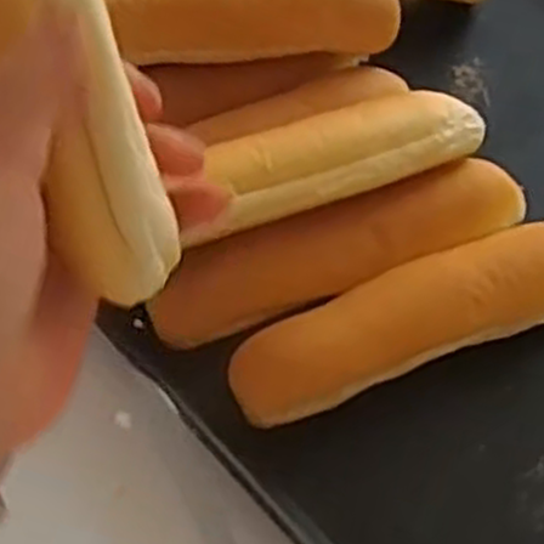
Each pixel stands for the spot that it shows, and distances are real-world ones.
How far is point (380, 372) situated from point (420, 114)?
0.122 metres

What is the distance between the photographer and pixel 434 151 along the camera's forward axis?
447 mm

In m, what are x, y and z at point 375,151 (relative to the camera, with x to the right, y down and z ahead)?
(0.047, -0.055, 0.434)

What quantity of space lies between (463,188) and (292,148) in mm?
90

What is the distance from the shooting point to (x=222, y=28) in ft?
1.577

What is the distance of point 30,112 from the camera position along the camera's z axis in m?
0.267

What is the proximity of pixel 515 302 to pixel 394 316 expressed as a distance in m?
0.059

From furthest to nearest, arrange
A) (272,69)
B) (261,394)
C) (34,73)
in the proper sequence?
(272,69) → (261,394) → (34,73)

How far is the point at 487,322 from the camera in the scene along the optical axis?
43.4 cm

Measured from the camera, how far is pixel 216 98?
1.667ft

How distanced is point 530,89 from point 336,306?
0.657ft

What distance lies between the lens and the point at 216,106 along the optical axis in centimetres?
50.9

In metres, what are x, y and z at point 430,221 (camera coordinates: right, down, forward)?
(0.075, -0.024, 0.453)

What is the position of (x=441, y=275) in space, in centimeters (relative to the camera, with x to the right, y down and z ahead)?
(7.6, 0.1, 42.8)

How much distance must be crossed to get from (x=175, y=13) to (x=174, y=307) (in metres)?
0.147

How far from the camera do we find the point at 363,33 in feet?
1.615

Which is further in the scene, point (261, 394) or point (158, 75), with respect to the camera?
point (158, 75)

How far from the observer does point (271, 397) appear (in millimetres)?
417

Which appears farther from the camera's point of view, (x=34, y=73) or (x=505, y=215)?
(x=505, y=215)

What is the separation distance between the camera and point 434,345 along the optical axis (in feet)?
1.412

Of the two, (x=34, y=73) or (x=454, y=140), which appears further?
(x=454, y=140)

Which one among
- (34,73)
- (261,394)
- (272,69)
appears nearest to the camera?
(34,73)
